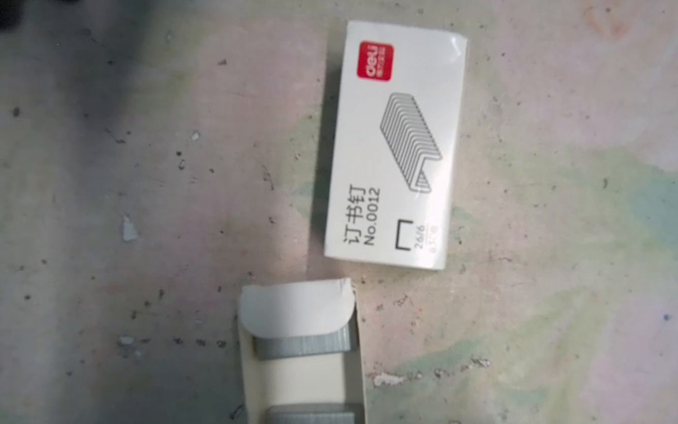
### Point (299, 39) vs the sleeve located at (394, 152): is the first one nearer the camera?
no

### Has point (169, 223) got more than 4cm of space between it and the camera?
yes

